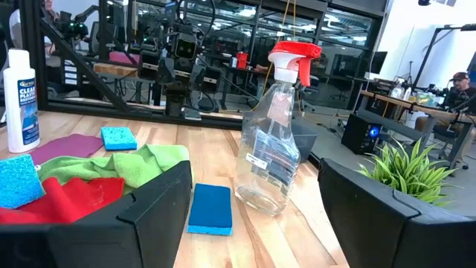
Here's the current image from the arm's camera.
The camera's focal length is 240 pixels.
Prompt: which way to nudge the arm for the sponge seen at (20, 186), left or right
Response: Left.

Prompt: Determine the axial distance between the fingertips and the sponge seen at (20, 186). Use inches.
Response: Roughly 6.7 inches.

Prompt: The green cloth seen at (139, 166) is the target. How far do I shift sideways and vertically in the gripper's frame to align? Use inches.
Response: 6.3 inches to the left; 4.9 inches down.

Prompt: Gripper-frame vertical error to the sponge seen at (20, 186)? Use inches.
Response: 4.7 inches down.

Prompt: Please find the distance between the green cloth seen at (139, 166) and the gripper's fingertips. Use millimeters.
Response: Roughly 309 millimeters.

